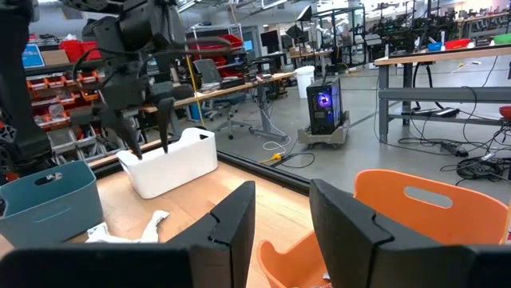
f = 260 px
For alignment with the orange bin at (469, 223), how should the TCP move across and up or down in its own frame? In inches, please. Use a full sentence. To center the orange bin at (469, 223) on the tool axis, the gripper moves 7.8 inches right and 4.1 inches down.
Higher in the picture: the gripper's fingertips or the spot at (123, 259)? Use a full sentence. The gripper's fingertips are higher in the picture.
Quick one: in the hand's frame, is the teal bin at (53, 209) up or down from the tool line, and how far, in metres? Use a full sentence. The gripper's vertical error to the teal bin at (53, 209), expressed in its own frame, is 0.177 metres down.
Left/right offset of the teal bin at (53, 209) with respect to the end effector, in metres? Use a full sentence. Centering the tool tip on the teal bin at (53, 209) calls for a sideways translation of 0.329 metres left.
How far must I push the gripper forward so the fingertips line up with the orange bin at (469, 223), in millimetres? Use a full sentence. For the fingertips to be even with the orange bin at (469, 223), the arm must advance 113 millimetres.
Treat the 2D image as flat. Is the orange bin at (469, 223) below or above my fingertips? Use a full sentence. In the 2D image, the orange bin at (469, 223) is below the fingertips.
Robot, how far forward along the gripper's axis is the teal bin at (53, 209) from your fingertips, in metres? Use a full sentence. Counting only the direction the gripper points, the teal bin at (53, 209) is ahead of the jaw tips by 0.243 metres.
